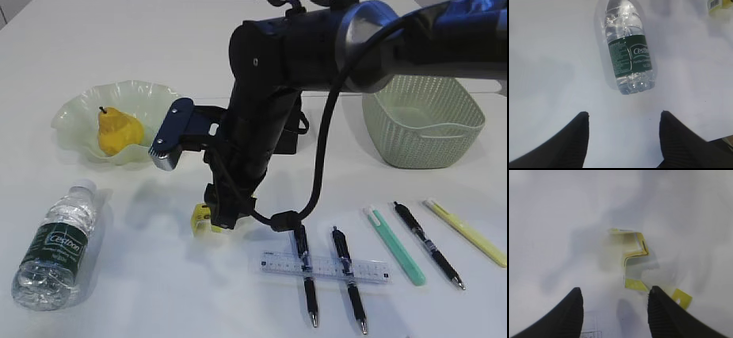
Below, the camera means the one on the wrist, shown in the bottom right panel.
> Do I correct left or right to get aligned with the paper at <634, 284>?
Right.
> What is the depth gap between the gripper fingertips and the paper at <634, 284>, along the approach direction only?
0.060 metres.
